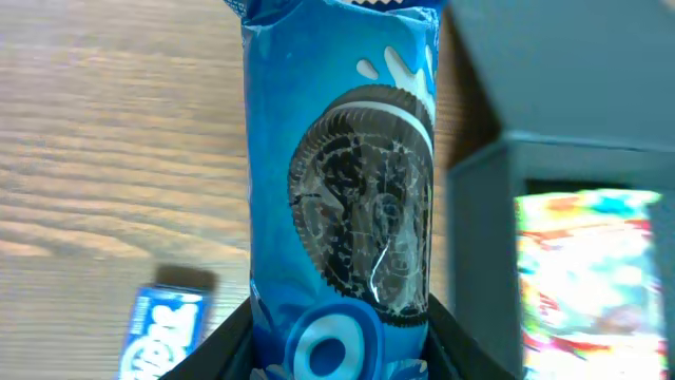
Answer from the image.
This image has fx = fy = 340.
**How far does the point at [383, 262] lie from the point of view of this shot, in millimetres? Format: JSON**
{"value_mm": 62}

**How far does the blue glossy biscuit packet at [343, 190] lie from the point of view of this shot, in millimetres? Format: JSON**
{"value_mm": 60}

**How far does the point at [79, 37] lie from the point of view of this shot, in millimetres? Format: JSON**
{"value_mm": 239}

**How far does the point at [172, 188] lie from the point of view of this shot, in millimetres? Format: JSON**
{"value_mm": 228}

